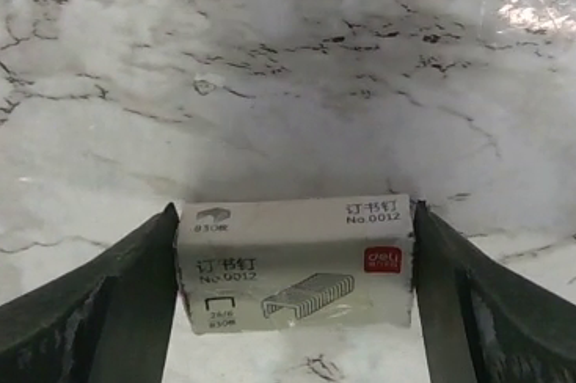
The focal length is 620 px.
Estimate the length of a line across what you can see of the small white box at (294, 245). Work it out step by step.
Real span ≈ 3.1 cm
Endpoints: (293, 202), (298, 324)
Apparent span = √((298 − 293)² + (324 − 202)²) = 122 px
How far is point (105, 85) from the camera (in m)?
0.141
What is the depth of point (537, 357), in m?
0.065
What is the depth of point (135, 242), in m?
0.121
